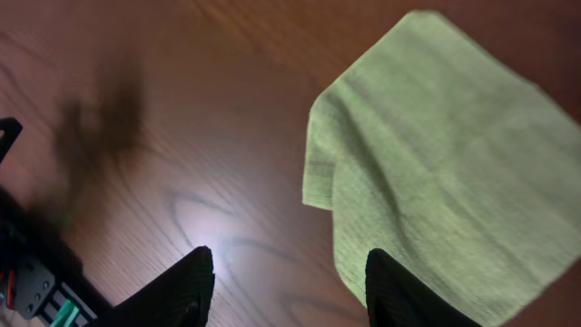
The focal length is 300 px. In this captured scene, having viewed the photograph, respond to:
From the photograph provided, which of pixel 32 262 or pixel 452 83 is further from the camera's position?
pixel 32 262

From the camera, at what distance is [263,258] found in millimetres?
351

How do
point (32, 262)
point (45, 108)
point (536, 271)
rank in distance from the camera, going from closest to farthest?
1. point (536, 271)
2. point (32, 262)
3. point (45, 108)

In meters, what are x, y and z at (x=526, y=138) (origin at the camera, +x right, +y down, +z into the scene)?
(0.255, -0.025, 0.312)

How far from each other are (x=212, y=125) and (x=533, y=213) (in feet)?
1.23

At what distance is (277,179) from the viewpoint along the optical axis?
35.7cm

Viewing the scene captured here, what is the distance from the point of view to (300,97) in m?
0.36

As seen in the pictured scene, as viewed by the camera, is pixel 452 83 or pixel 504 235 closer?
pixel 504 235

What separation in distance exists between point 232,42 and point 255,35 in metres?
0.03

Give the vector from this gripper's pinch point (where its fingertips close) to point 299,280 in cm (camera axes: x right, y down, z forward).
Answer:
(1.3, 10.2, 24.6)

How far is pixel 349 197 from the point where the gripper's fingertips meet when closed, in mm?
225

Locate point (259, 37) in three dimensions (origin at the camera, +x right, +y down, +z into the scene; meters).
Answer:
(-0.037, -0.161, 0.381)

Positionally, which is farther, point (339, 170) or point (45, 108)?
point (45, 108)

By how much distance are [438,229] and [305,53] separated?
0.843 ft

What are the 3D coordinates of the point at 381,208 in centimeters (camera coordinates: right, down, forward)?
(9.8, 4.8, 30.7)

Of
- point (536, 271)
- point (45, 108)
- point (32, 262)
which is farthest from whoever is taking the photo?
point (45, 108)

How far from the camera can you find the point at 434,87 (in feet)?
1.10

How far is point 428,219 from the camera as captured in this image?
1.055 feet

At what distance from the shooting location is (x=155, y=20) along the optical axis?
413 mm

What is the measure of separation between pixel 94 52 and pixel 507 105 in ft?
1.78

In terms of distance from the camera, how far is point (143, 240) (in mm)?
385

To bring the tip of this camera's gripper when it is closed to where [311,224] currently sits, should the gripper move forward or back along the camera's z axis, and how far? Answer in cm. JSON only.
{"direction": "forward", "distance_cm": 25.0}

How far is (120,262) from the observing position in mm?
388

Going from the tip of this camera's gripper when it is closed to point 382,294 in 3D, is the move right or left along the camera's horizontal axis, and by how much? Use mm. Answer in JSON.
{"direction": "right", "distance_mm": 26}

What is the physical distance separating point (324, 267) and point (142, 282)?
236 mm

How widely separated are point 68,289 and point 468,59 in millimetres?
565

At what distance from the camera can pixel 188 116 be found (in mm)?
389
